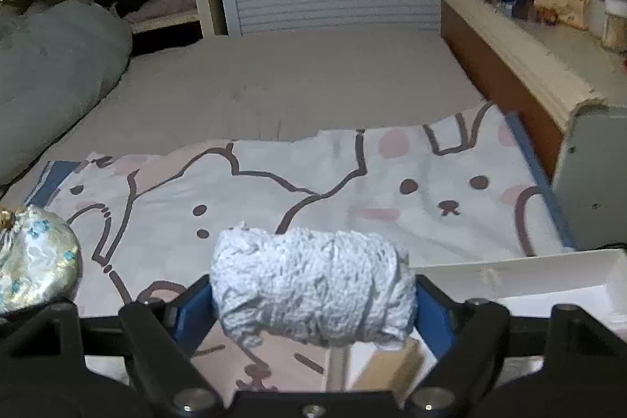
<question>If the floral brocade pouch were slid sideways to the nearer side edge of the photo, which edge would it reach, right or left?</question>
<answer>left</answer>
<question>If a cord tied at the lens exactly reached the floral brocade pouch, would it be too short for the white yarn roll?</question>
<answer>no</answer>
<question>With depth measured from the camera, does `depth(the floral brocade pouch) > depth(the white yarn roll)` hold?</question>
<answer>yes</answer>
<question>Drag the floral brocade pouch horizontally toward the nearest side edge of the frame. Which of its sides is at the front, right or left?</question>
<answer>left</answer>
